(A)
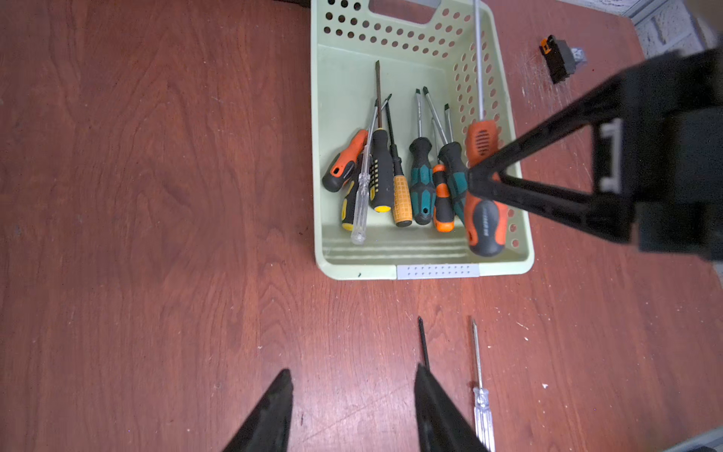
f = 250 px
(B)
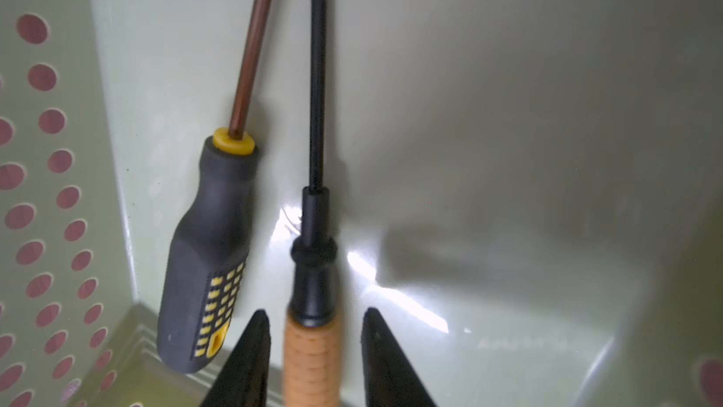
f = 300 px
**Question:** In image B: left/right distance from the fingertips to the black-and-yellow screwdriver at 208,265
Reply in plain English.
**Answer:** It's 41 millimetres left.

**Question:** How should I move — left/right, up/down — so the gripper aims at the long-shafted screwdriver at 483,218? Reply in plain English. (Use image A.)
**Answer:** Correction is 92 millimetres right and 11 millimetres up.

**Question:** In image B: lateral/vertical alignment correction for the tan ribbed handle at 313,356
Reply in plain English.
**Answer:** That's 4 millimetres left and 16 millimetres down.

